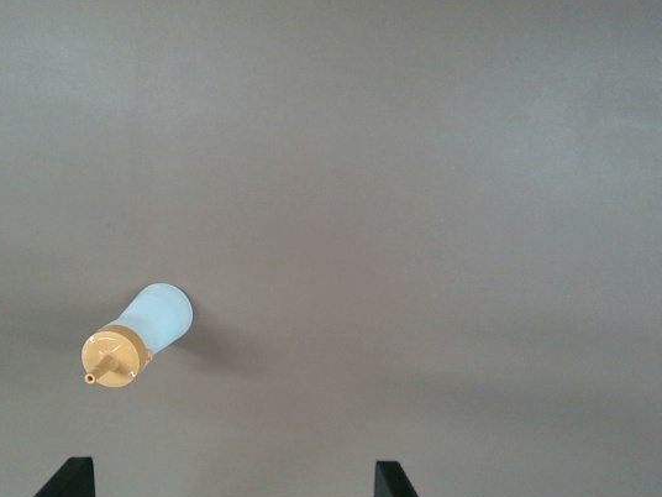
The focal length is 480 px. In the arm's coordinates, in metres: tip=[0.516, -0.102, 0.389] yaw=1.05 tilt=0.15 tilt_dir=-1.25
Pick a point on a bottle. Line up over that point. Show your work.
Bottle: pixel (141, 331)
Going straight down, the gripper lands at: (290, 272)
Gap right in the picture ≈ -0.132 m
Gap up in the picture ≈ -0.034 m
Picture right, in the arm's axes = (cos(yaw), sin(yaw)) = (cos(1.05), sin(1.05)) = (0.498, 0.867)
Picture up, in the arm's axes = (-sin(yaw), cos(yaw)) = (-0.867, 0.498)
Move = gap right * picture right + gap up * picture up = -0.132 * (0.498, 0.867) + (-0.034) * (-0.867, 0.498) = (-0.036, -0.131) m
New position = tip + move = (0.516, -0.102) + (-0.036, -0.131) = (0.480, -0.233) m
Distance to move = sqrt((-0.036)^2 + (-0.131)^2) = 0.136 m
Lined up already (within 0.02 m)? 0.136 >= 0.02, so no
